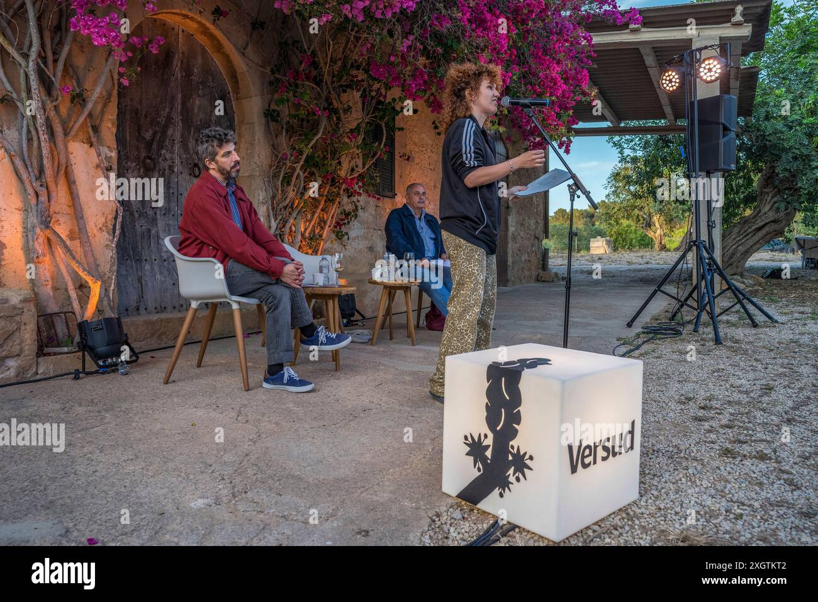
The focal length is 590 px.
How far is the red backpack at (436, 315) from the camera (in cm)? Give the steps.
Opposite edges: (432, 303), (432, 331)
Actual size ≈ 24.9 cm
Apparent size = 331 - 303 = 28 px
Distance = focal length * actual size / apparent size = 590 * 24.9 / 28 = 524.7 cm
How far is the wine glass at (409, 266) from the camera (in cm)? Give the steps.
Opposite edges: (408, 252), (408, 281)
Actual size ≈ 23.1 cm
Apparent size = 281 - 252 = 29 px
Distance = focal length * actual size / apparent size = 590 * 23.1 / 29 = 470.0 cm
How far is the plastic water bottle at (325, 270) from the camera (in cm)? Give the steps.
Opposite edges: (325, 255), (323, 285)
Actual size ≈ 19.3 cm
Apparent size = sqrt((325 - 323)^2 + (285 - 255)^2) = 30 px
Distance = focal length * actual size / apparent size = 590 * 19.3 / 30 = 379.6 cm
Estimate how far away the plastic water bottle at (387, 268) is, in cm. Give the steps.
Opposite edges: (387, 252), (387, 281)
Actual size ≈ 21.7 cm
Apparent size = 281 - 252 = 29 px
Distance = focal length * actual size / apparent size = 590 * 21.7 / 29 = 441.5 cm
